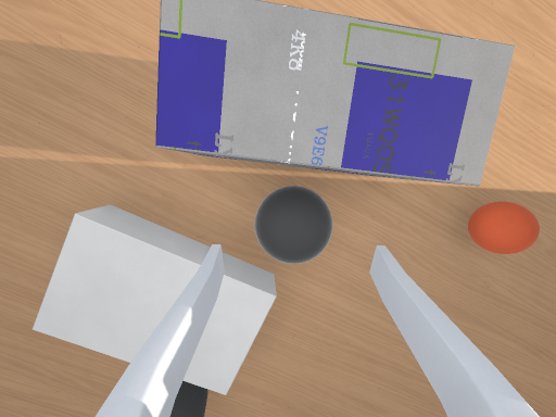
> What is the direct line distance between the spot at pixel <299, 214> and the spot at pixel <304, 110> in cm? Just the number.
6.5
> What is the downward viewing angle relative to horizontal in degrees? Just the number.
79
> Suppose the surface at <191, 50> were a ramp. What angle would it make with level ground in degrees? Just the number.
0
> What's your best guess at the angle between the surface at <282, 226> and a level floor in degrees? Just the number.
24
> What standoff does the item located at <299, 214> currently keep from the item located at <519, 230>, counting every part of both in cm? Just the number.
12.2
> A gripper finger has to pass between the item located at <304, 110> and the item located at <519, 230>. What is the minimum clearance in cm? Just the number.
7.5
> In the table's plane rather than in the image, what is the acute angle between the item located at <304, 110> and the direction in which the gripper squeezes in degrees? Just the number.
6
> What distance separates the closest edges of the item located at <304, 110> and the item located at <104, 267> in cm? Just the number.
6.7
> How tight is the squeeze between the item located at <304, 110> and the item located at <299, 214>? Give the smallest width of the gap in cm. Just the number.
1.4
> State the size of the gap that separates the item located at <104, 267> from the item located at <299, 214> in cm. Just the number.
2.3
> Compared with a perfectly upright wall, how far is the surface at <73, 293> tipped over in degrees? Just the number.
90
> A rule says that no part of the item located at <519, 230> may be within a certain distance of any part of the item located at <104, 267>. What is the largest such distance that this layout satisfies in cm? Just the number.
16.8
